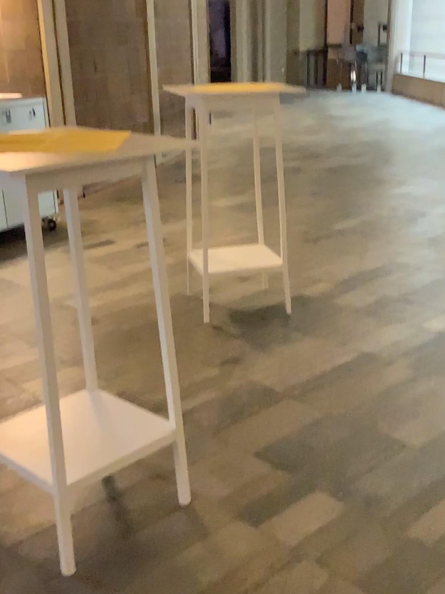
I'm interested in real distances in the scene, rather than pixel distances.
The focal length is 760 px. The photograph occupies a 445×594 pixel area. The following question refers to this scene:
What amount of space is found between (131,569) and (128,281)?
2.82 meters

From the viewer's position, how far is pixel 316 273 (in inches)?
190

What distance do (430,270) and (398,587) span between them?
3.07 m

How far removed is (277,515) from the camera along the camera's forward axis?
242 centimetres

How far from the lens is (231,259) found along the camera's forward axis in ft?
13.2

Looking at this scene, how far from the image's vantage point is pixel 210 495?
2.55 metres

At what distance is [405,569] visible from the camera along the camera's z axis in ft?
7.07

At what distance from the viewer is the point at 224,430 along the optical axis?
296 centimetres

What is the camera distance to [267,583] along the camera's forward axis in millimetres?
2119

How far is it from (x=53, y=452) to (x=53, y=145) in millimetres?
837

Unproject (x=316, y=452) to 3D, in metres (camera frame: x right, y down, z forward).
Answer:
(0.35, 0.58, 2.78)

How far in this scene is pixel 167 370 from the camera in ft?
7.42

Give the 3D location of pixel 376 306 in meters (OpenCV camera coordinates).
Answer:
(0.88, 0.05, 4.28)

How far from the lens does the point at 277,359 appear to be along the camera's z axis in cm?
361

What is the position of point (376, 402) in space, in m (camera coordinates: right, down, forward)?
(0.65, 0.44, 3.15)
